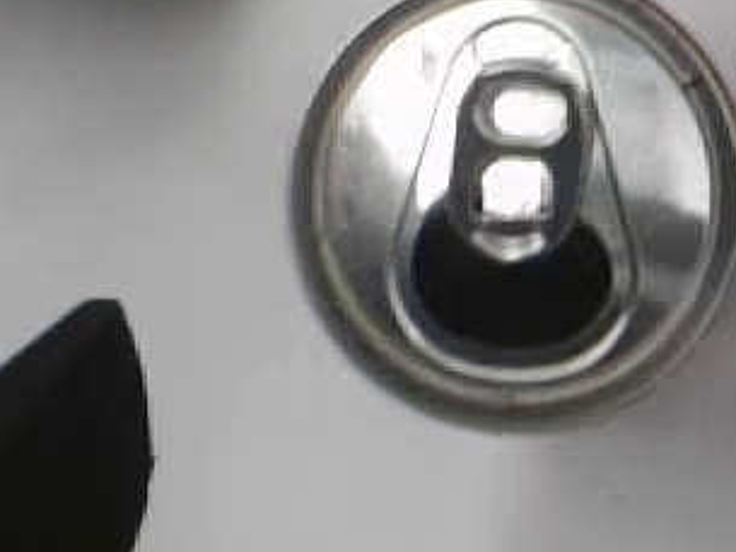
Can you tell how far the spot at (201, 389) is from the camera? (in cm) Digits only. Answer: 29.2
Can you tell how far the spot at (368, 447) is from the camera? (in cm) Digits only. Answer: 28.6
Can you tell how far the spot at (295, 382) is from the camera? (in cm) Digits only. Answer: 28.7
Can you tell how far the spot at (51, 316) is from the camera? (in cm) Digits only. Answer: 29.7
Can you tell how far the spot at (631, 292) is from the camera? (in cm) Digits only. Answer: 13.5
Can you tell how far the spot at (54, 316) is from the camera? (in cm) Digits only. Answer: 29.7
